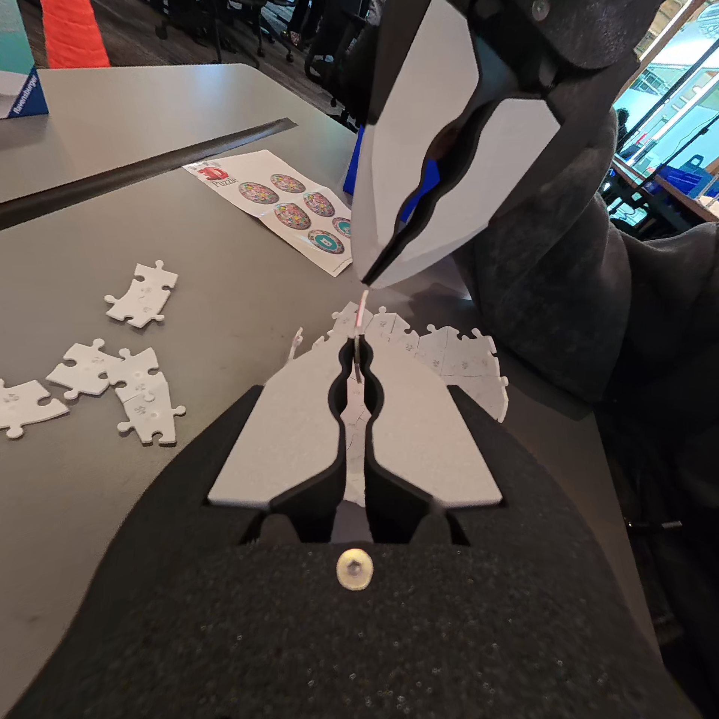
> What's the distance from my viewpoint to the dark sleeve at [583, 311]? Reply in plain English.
Depth: 0.303 metres.
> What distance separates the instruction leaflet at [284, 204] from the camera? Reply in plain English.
It's roughly 0.363 metres from the lens.
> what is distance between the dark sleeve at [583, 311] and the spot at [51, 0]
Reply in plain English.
Close to 2.020 metres.
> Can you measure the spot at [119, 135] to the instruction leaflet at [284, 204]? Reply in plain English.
Just about 0.175 metres.
